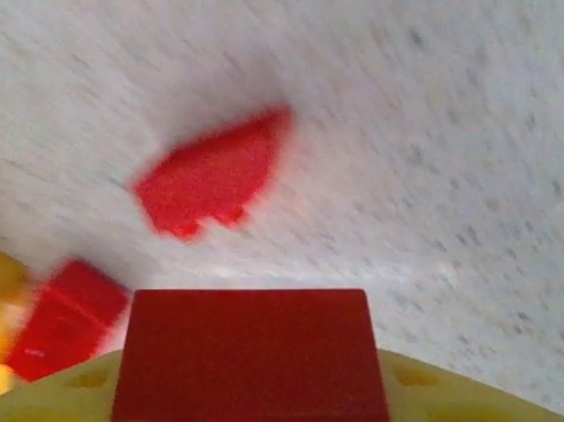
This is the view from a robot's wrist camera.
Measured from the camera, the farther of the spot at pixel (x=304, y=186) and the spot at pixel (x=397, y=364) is the spot at pixel (x=304, y=186).
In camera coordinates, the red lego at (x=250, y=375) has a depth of 2.9 inches.
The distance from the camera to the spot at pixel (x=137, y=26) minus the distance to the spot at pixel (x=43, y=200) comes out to -1.4 inches.
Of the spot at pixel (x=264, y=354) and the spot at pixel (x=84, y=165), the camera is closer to the spot at pixel (x=264, y=354).
